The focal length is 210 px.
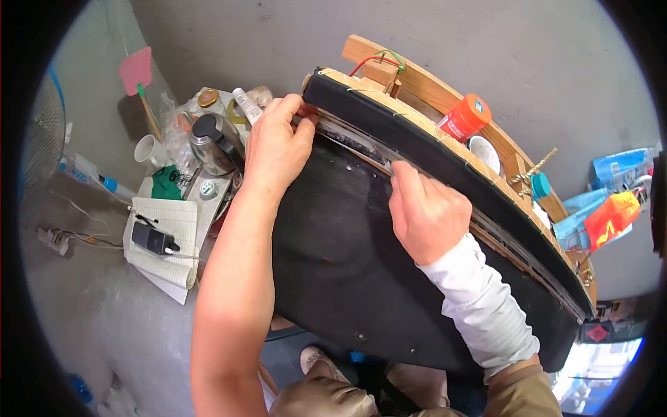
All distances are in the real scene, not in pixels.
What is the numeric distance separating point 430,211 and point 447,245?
4.4cm

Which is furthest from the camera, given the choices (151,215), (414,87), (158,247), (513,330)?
(151,215)

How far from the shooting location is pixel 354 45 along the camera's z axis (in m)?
0.269

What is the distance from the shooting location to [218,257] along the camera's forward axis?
0.167m

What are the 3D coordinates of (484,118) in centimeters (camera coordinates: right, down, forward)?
(18.6, -11.5, 21.9)

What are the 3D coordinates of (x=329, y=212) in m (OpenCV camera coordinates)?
(-0.017, 0.008, 0.249)

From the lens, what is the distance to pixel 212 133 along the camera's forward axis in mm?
350

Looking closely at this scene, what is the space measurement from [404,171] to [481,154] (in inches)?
8.13

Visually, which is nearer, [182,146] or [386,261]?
[386,261]

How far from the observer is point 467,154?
0.207 m

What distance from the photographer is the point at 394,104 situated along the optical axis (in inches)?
8.02

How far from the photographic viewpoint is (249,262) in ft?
0.567

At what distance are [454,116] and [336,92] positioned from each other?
6.60 inches

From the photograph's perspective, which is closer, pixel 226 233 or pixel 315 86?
pixel 226 233

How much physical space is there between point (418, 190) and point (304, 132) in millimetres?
136

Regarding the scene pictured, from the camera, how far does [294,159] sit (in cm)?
21.1

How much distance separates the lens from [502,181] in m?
0.212

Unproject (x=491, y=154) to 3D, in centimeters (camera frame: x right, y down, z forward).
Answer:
(24.9, -8.6, 28.9)

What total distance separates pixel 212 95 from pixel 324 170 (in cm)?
36.8

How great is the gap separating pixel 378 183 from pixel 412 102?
0.186 metres

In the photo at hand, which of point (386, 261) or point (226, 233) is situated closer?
point (226, 233)

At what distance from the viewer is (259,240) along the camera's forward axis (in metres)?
0.185

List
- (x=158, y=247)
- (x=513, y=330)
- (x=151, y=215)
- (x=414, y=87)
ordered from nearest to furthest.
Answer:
(x=513, y=330) < (x=414, y=87) < (x=158, y=247) < (x=151, y=215)
